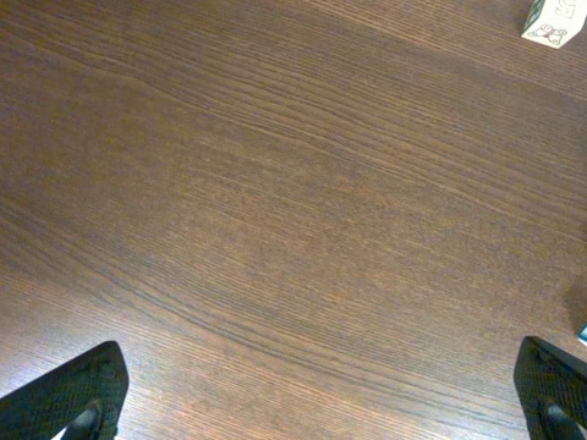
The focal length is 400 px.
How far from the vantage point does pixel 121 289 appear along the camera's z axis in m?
0.326

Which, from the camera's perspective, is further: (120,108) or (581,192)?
(120,108)

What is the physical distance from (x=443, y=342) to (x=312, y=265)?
11.7cm

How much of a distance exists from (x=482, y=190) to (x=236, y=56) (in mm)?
221

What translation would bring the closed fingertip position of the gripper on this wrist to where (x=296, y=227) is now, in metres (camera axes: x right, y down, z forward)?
(-0.004, -0.028, 0.217)

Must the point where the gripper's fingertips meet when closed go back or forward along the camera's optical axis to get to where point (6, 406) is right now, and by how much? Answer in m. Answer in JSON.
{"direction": "back", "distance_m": 0.028}

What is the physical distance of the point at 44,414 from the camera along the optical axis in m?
0.071

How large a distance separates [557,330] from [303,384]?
199 mm

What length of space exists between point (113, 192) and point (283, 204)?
13.8 centimetres

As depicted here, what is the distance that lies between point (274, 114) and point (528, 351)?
0.873 feet

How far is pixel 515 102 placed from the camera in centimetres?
29.6

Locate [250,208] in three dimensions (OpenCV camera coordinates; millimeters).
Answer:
(-34, -9, 316)

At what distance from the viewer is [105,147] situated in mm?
331

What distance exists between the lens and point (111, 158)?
330 millimetres

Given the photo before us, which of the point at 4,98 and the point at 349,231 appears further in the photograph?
the point at 4,98

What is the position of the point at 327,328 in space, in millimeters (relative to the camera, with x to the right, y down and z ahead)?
(26, 84, 307)

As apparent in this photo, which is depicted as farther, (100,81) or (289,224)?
(100,81)

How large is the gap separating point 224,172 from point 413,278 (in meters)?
0.170

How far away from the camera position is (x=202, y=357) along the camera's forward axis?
317 millimetres

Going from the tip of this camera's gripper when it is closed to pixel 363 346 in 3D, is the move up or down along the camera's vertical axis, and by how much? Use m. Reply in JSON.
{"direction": "down", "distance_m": 0.064}

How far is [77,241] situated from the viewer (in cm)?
33.1

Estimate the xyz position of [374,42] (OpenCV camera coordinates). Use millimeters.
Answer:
(65, -141, 310)

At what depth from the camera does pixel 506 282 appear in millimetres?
292

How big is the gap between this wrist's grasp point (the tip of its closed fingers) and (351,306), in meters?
0.216

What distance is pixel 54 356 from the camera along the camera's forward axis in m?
0.330
